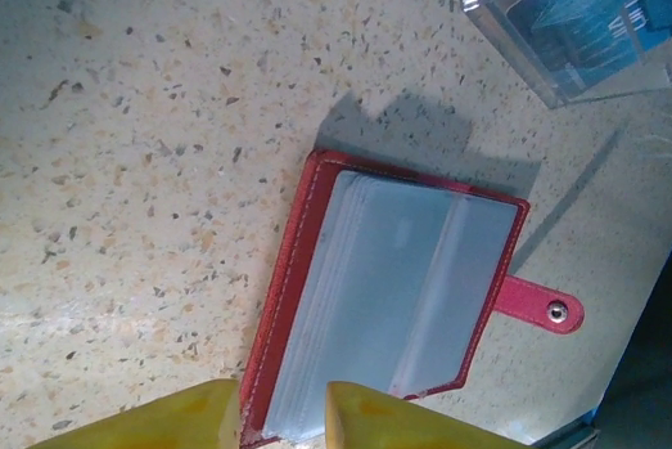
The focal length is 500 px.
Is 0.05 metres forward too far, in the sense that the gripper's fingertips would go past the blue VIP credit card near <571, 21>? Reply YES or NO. NO
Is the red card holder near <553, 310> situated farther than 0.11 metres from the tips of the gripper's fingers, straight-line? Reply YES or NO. YES
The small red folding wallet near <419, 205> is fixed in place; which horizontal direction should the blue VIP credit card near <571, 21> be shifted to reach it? left
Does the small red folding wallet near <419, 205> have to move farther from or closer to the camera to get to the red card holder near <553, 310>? farther
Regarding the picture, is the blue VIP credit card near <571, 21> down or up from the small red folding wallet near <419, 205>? up
